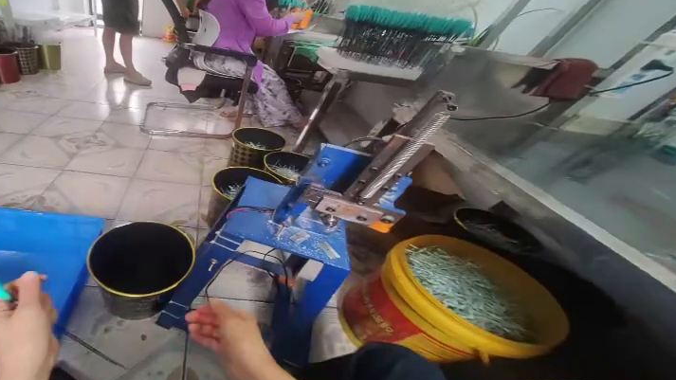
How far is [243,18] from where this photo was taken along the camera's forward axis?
1.262 m

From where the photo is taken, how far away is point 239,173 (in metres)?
1.049

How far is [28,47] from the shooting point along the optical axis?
4.446 feet

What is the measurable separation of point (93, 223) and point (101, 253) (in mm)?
300

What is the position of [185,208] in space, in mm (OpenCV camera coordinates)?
(-559, 112, 1083)

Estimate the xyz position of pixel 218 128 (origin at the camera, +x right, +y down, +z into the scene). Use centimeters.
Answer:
(-75.7, -55.4, 193.0)

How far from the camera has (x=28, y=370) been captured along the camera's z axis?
204 mm

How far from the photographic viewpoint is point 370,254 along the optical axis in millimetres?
1363

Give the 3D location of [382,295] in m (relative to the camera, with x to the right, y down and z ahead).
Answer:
(0.085, 0.327, 0.867)

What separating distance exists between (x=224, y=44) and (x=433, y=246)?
1347 mm

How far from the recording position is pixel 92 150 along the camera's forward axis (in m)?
1.146

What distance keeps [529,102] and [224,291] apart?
3.573 ft

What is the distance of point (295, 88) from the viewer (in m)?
2.228

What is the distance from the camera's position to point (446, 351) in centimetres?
84.5

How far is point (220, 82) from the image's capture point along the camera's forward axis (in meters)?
1.361
